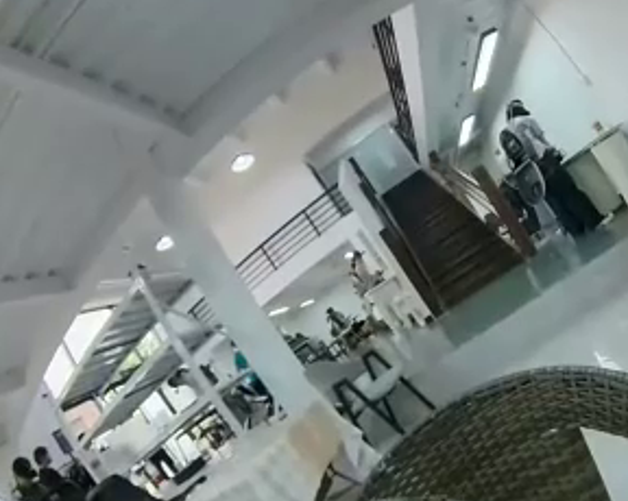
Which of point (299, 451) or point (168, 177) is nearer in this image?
point (299, 451)

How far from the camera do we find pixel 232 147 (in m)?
7.926

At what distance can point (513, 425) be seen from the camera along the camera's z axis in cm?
32.6

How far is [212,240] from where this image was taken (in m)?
2.680

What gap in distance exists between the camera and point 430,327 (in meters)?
3.358

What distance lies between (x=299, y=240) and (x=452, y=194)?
3.844 meters

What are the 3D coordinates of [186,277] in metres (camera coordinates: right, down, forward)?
(-0.962, 0.180, 2.584)

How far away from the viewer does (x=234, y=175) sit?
26.869 ft

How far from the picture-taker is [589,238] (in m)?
2.242

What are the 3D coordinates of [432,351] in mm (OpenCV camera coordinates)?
(895, 776, 2346)

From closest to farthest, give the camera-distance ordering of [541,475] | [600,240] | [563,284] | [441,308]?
[541,475]
[563,284]
[600,240]
[441,308]

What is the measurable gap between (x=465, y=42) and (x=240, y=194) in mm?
5970

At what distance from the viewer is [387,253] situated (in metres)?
4.023

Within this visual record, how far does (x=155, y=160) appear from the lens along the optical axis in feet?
8.925

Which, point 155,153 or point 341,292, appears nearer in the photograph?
point 155,153

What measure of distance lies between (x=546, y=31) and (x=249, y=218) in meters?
7.078

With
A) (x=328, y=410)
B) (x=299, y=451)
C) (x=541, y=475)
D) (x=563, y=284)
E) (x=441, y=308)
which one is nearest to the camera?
(x=541, y=475)

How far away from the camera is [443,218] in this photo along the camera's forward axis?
5351mm

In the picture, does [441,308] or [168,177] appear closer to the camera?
[168,177]

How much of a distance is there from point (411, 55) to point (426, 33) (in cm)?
46.5

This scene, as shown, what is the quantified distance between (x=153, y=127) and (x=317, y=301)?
6289 millimetres

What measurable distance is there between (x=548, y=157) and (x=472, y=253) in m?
1.834

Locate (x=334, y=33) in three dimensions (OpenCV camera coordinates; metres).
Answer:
(0.058, -1.534, 2.275)
